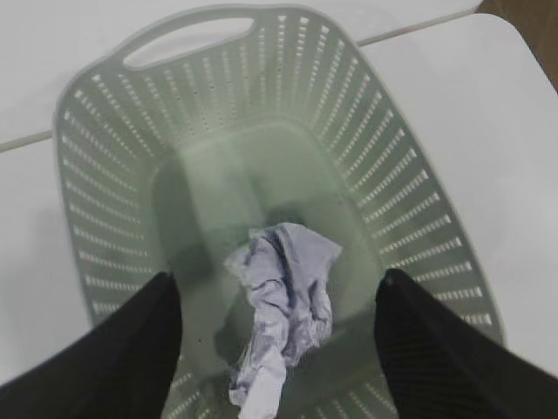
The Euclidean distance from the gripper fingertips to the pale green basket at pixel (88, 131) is 14.6 centimeters.
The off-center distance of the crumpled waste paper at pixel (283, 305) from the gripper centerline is 0.4 centimeters right.
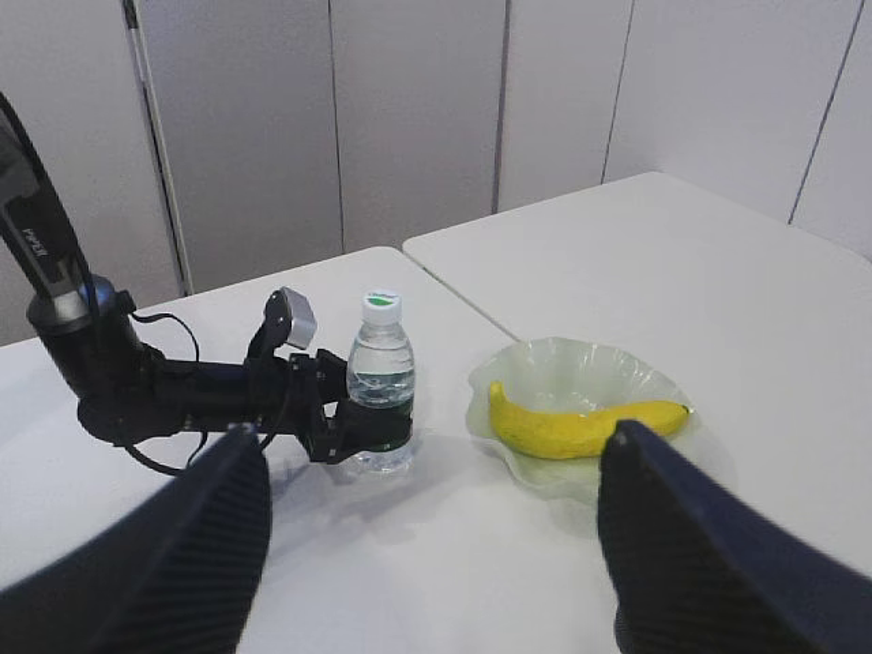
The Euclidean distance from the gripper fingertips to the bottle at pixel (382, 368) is 44.8 centimeters.
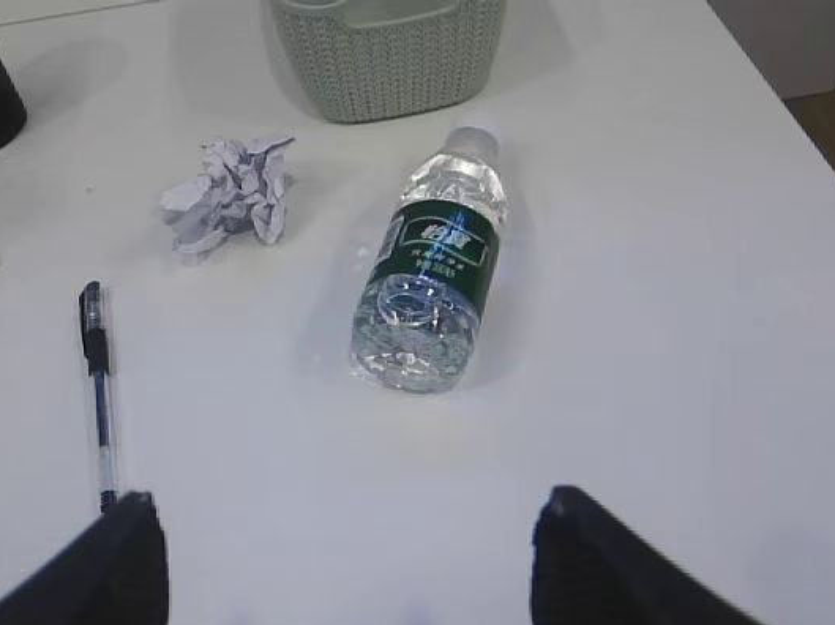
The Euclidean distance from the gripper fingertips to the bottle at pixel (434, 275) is 25.4 centimeters.
